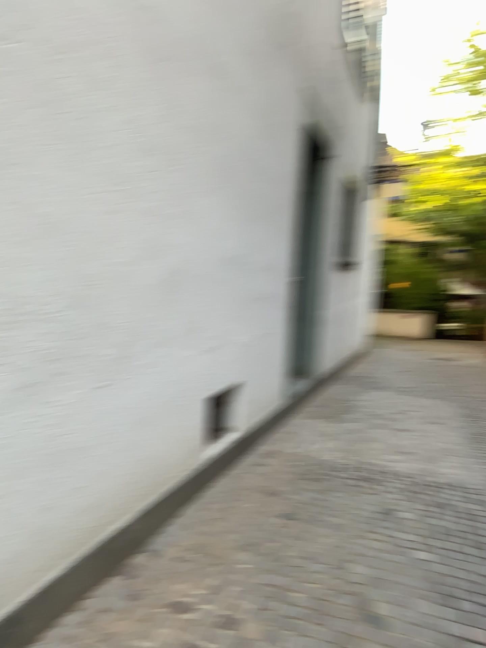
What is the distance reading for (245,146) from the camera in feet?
9.24

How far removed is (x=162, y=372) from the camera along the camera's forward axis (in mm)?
2275

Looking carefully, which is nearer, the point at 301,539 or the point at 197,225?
the point at 197,225

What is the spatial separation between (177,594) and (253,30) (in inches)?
106

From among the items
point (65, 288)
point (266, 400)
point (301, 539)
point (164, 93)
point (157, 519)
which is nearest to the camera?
point (65, 288)

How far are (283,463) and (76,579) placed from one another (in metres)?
2.01

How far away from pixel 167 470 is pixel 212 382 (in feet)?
1.69

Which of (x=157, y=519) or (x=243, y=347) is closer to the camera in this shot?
(x=157, y=519)

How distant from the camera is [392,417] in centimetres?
480

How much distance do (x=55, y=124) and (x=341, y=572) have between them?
7.38ft

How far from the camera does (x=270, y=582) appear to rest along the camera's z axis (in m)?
2.34

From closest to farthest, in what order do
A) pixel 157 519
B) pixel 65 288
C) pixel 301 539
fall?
pixel 65 288, pixel 157 519, pixel 301 539

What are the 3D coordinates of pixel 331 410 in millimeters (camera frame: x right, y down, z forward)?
(804, 836, 4852)

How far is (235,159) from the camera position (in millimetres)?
2721

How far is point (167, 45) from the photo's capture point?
2188 millimetres

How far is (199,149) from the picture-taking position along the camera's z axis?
2402 mm

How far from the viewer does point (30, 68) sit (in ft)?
6.08

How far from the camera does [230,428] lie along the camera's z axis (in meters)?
3.04

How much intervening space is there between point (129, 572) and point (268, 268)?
1850 mm

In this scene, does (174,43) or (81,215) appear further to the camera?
(174,43)

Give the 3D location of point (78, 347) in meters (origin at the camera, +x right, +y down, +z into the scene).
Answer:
(-0.62, 0.11, 2.05)

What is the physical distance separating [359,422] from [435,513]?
1.40m

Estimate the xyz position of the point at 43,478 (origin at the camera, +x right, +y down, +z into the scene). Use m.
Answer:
(-0.74, 0.60, 2.01)
